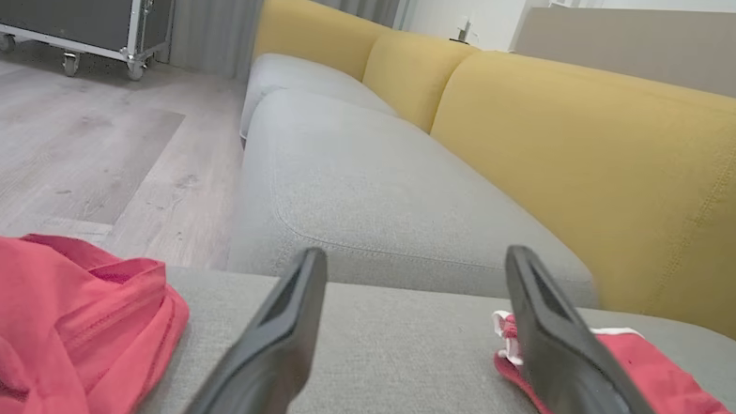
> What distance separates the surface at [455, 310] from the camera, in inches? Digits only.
16.3
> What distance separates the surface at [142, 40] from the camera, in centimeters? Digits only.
237.6
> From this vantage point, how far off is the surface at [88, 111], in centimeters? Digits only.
185.4
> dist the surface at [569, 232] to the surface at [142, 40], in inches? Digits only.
90.2
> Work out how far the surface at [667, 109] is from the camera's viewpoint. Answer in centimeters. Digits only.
75.4
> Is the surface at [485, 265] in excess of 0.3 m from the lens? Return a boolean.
True
